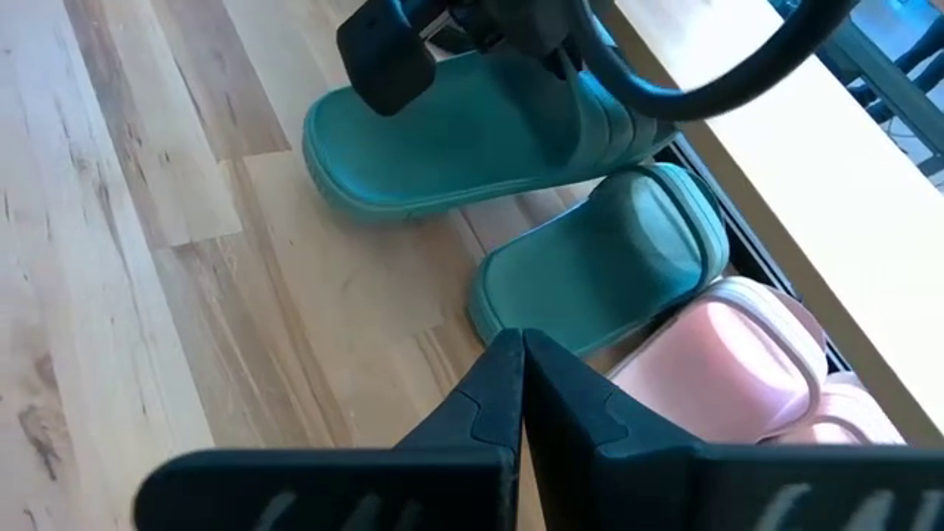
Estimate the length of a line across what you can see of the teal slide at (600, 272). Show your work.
Physical span ≈ 9.1 cm
Endpoints: (562, 214), (636, 327)
Apparent span = √((636 - 562)² + (327 - 214)²) = 135 px
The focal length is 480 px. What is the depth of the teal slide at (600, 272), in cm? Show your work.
Distance = focal length × physical span / apparent span = 480 × 9.1 / 135 = 32.4 cm
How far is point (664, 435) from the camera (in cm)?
6.0
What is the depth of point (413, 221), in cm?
30.4
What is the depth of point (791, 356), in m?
0.275
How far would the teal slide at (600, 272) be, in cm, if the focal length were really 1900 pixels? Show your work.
Distance = focal length × physical span / apparent span = 1900 × 9.1 / 135 = 128.1 cm
